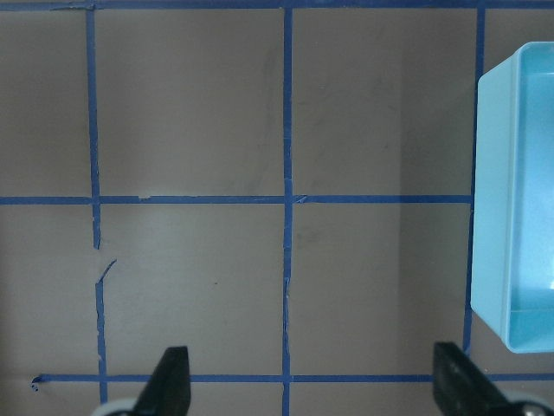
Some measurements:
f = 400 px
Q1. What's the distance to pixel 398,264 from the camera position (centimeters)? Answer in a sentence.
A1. From where the picture was taken, pixel 398,264 is about 52.2 cm away.

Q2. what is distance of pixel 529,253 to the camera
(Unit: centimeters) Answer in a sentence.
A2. Measured from the camera, pixel 529,253 is 52.0 cm away.

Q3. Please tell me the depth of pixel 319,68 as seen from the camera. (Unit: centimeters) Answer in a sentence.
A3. Measured from the camera, pixel 319,68 is 49.6 cm away.

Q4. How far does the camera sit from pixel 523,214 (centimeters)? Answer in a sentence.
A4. Relative to the camera, pixel 523,214 sits at a depth of 51.5 cm.

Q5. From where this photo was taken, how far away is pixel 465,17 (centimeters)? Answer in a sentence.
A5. In camera coordinates, pixel 465,17 has a depth of 49.0 cm.

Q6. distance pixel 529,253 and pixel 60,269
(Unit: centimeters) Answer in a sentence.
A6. Measured in 3D, the distance from pixel 529,253 to pixel 60,269 is 61.2 cm.

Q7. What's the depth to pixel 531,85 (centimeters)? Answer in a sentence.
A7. Pixel 531,85 is at a depth of 49.9 cm.

